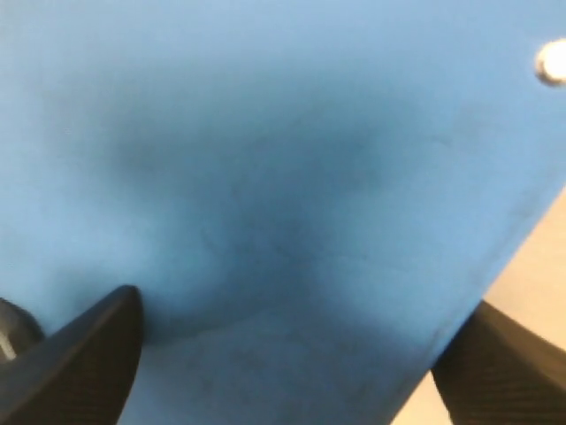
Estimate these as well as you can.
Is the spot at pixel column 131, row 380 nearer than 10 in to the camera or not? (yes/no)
Yes.
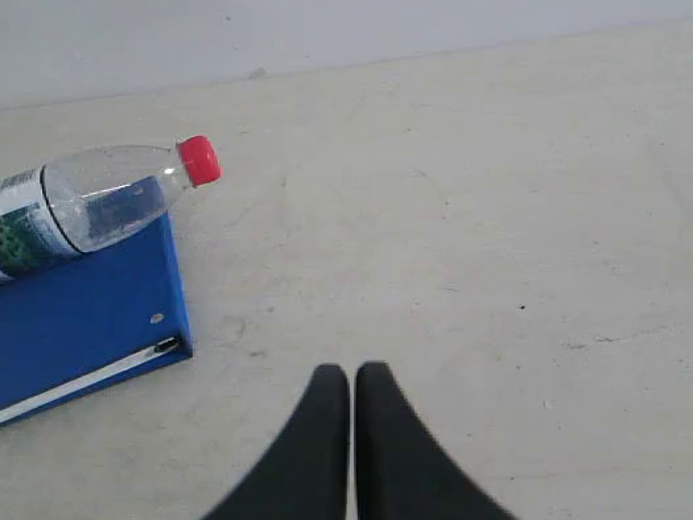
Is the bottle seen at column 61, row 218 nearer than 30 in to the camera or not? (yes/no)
Yes.
